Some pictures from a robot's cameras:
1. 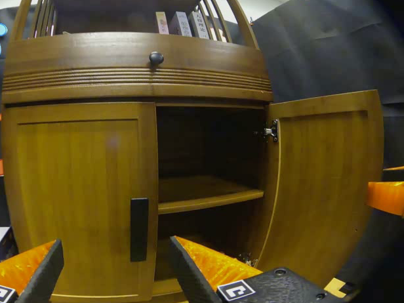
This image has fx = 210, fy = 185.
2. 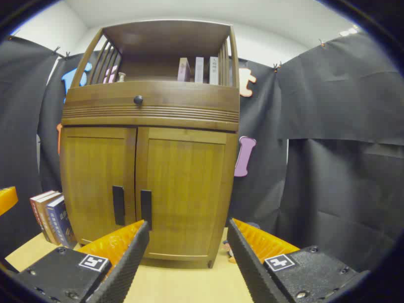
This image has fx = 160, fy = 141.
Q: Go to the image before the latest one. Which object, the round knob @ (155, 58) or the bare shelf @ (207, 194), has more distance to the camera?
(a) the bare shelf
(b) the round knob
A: a
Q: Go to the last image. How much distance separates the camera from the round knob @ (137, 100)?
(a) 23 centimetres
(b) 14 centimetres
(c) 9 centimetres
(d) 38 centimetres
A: d
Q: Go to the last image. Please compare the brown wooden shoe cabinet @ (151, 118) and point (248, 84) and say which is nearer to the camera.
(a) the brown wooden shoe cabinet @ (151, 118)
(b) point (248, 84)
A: a
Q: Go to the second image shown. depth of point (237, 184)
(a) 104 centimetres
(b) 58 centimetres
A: a
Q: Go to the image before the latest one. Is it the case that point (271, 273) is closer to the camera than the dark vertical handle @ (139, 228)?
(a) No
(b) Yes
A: b
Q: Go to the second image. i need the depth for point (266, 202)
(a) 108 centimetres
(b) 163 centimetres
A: a
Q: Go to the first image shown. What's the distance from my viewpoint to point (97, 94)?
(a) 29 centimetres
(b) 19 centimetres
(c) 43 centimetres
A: a
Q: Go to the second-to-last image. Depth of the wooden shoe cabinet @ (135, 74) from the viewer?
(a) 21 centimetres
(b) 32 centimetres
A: b
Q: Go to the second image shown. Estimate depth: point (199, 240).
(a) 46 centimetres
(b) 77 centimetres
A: a
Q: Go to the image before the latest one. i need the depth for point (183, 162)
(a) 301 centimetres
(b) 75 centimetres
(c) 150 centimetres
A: b
